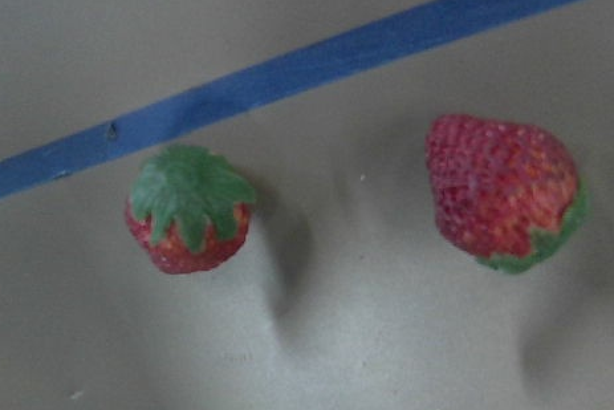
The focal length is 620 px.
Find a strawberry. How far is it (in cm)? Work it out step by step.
Location: (507, 187)
Opposite edges: (432, 185), (586, 209)
Size in the image = sqrt((586 - 432)^2 + (209 - 185)^2) = 156 px
True size ≈ 3.3 cm
Depth = focal length * true size / size in the image = 620 * 3.3 / 156 = 13.1 cm
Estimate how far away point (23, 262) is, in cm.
18.9
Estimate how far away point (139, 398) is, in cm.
19.9
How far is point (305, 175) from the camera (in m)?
0.161
